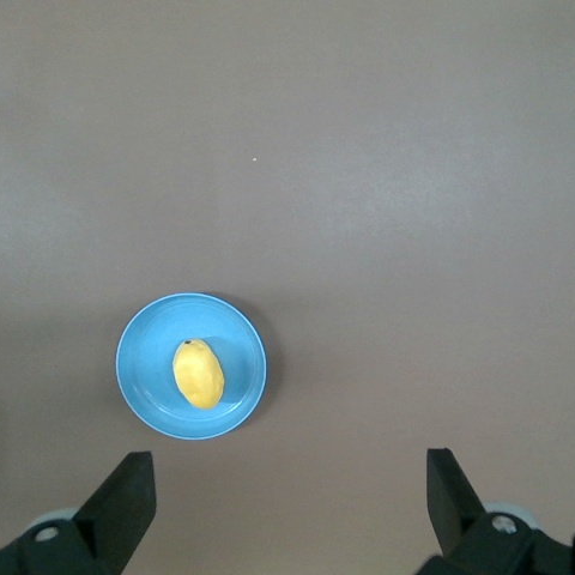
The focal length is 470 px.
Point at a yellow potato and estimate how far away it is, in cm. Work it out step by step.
Pixel: (200, 380)
Edges: (186, 340), (210, 408)
Apparent size = √((210 - 186)² + (408 - 340)²) = 72 px
Actual size ≈ 9.1 cm
Depth = focal length × actual size / apparent size = 470 × 9.1 / 72 = 59.4 cm
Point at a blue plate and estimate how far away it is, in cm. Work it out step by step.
Pixel: (176, 318)
Edges: (116, 366), (265, 366)
Apparent size = 265 - 116 = 149 px
Actual size ≈ 19.6 cm
Depth = focal length × actual size / apparent size = 470 × 19.6 / 149 = 61.8 cm
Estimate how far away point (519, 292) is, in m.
0.616
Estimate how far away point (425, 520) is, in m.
0.653
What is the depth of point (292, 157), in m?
0.596
